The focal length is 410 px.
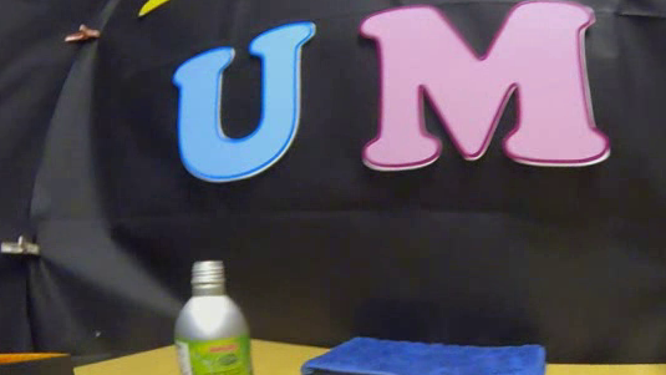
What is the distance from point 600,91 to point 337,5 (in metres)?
0.479

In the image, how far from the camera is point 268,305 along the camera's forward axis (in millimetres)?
760

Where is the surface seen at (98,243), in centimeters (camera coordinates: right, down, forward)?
(-55.7, 10.4, 81.9)

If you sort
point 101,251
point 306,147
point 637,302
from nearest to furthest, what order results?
1. point 637,302
2. point 306,147
3. point 101,251

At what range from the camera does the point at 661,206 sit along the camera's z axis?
45.4 centimetres

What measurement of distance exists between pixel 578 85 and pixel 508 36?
0.138 metres

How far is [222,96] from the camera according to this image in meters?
0.752

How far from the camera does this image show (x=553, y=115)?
0.526 metres

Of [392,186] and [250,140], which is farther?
[250,140]

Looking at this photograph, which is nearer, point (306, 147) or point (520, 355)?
point (520, 355)

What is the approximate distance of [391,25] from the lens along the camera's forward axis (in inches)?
24.96

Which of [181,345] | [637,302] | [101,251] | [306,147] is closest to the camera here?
[181,345]

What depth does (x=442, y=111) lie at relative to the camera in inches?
23.65

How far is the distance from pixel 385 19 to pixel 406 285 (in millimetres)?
524

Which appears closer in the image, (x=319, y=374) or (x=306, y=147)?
(x=319, y=374)

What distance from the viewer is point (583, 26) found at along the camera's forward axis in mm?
497

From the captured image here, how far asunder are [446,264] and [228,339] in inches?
16.52

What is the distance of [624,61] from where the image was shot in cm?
47.0

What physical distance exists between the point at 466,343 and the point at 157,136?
2.559 feet

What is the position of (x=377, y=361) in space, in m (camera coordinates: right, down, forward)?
(0.063, 0.310, 0.573)

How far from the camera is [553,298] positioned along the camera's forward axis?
535mm

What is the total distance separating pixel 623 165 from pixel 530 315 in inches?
12.40

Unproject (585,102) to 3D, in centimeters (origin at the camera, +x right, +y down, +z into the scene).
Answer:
(35.7, -16.6, 50.1)
